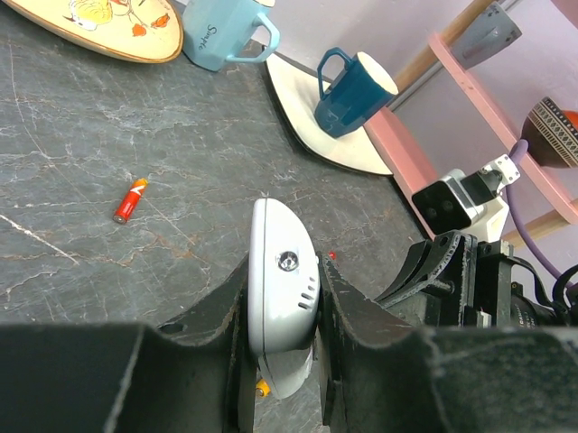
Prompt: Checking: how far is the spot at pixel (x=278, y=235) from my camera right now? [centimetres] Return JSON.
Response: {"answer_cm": 9.7}

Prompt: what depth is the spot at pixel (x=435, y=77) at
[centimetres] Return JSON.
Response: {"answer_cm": 81.2}

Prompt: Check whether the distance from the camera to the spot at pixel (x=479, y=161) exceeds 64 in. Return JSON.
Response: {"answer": false}

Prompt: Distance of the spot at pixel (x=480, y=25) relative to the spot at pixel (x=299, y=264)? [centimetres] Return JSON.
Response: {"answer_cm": 62.8}

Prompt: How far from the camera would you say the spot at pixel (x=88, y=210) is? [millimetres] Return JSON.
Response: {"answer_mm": 256}

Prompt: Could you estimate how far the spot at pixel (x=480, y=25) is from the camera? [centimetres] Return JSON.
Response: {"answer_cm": 55.2}

